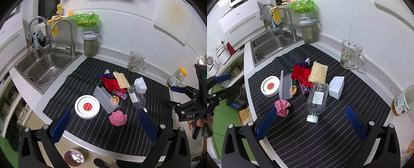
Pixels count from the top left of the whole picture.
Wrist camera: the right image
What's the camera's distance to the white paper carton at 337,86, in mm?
Roughly 256 millimetres.
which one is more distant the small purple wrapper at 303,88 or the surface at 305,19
The surface at 305,19.
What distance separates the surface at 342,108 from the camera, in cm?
Roughly 25.9 centimetres.
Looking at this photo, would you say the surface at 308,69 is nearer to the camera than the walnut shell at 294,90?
Nope.
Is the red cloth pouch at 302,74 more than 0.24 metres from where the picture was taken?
Yep.
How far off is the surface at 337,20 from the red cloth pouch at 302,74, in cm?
Roughly 32.1 centimetres.
